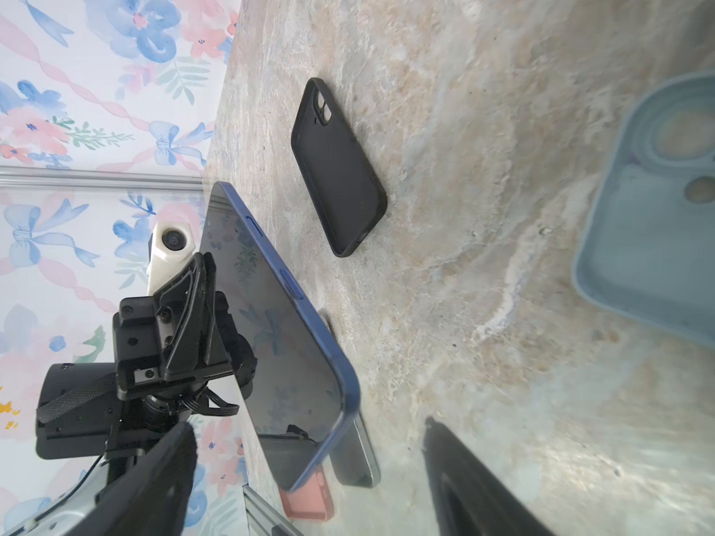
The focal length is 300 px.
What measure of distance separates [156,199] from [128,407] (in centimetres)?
66.9

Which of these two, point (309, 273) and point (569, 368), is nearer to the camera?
point (569, 368)

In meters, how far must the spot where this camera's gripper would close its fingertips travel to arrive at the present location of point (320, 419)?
0.014

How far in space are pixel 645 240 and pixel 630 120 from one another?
4.2cm

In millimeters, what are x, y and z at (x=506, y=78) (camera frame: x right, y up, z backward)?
(70, 87, -161)

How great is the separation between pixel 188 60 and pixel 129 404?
55.1 cm

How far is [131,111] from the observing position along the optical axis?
55.4 cm

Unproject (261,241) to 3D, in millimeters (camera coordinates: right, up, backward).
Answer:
(-46, 11, -135)

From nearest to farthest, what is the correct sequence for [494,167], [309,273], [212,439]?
1. [494,167]
2. [309,273]
3. [212,439]

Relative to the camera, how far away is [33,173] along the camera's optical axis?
22.66 inches

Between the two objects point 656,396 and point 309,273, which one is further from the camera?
point 309,273

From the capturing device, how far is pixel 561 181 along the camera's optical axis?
0.483ft

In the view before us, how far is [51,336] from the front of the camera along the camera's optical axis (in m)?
0.524

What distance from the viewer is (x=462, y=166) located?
0.595ft

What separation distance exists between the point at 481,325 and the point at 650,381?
0.212ft

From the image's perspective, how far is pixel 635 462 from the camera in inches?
5.35

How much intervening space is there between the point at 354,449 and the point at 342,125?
0.266 metres

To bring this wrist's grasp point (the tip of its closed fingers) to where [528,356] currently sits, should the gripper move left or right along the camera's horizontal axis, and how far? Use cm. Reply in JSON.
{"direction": "right", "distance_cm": 9.8}

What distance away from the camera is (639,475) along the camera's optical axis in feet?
0.444

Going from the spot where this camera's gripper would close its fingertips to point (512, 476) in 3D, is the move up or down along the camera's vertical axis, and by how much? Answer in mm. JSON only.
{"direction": "down", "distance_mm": 52}

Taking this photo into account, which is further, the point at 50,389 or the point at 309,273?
the point at 309,273

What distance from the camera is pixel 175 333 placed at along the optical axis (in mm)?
189

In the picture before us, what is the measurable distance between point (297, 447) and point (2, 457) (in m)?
0.720

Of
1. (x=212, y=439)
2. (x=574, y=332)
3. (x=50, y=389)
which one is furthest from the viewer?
(x=212, y=439)

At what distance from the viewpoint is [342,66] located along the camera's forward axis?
10.18 inches

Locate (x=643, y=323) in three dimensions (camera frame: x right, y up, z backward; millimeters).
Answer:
(104, -19, -131)

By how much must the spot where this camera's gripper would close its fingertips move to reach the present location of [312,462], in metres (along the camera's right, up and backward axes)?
(-0.002, -0.019, -0.021)
